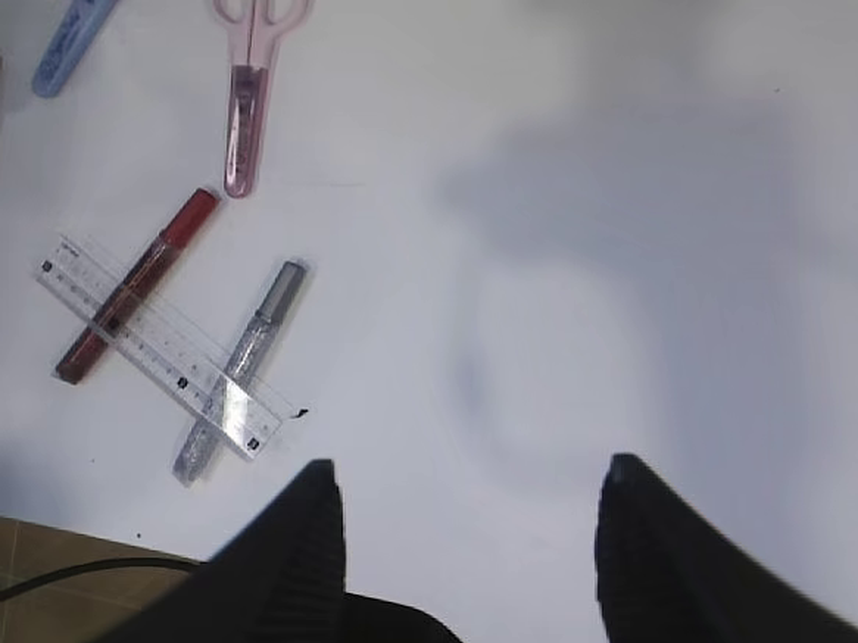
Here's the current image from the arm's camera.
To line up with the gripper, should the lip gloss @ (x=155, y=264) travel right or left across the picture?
Right.

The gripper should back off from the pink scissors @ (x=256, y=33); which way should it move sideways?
Right.

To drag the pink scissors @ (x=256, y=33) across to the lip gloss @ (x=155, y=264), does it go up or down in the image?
Down.

